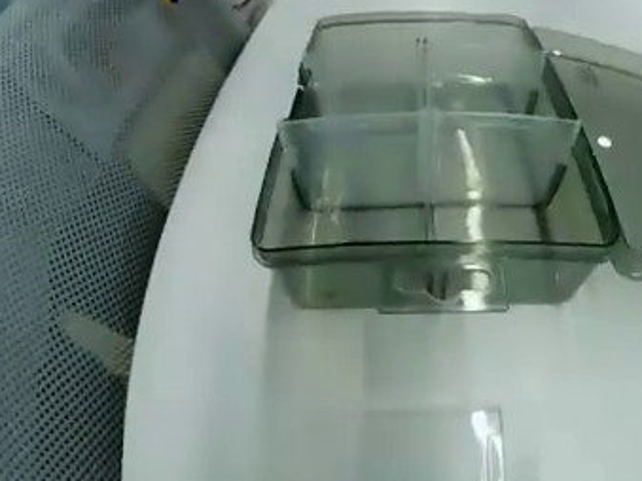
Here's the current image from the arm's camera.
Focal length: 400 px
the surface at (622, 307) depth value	5 inches
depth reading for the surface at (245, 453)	5 inches
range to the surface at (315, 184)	7 inches
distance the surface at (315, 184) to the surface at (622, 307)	5 inches
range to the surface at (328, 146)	6 inches
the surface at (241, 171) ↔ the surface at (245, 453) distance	6 inches
